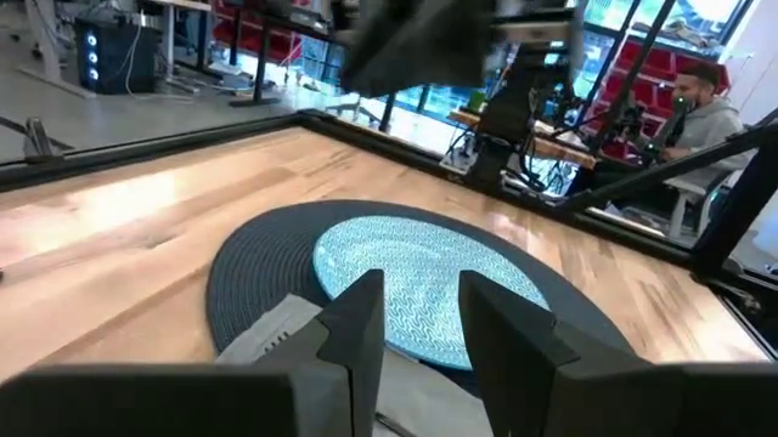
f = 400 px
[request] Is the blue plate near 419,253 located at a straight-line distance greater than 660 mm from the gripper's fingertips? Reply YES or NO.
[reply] NO
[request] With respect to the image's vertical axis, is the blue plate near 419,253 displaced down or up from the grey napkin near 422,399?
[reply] up
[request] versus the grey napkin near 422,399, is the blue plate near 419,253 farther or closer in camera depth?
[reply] farther
